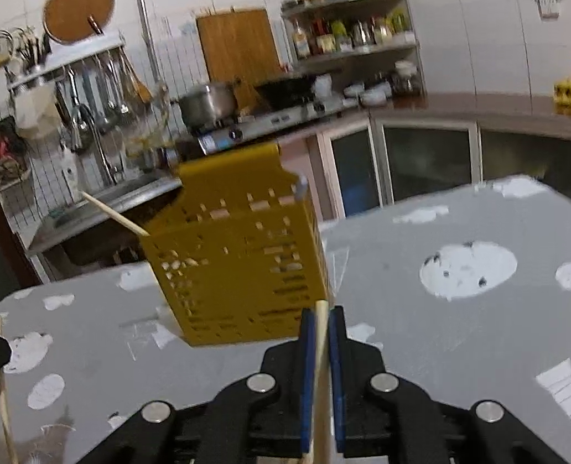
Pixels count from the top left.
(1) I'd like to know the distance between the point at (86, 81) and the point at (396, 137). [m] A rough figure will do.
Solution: About 1.45m.
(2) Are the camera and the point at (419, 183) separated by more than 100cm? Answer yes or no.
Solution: Yes.
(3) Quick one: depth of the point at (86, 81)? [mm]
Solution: About 1241mm.
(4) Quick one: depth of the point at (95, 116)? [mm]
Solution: About 1293mm.
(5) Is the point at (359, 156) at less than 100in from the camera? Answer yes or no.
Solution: Yes.
